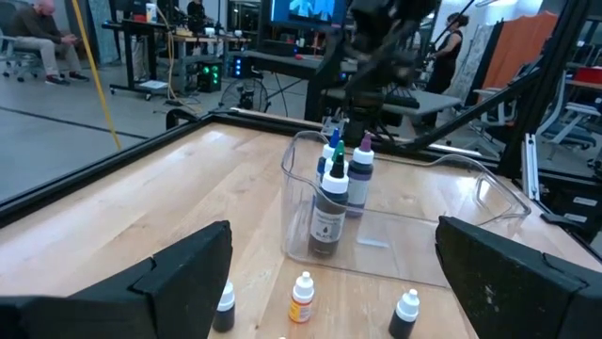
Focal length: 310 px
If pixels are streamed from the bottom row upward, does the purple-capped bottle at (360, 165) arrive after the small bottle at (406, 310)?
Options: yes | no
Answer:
yes
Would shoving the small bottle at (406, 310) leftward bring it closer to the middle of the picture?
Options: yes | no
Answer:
yes
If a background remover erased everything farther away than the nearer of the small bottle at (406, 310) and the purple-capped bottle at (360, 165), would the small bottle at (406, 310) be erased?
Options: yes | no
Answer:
no
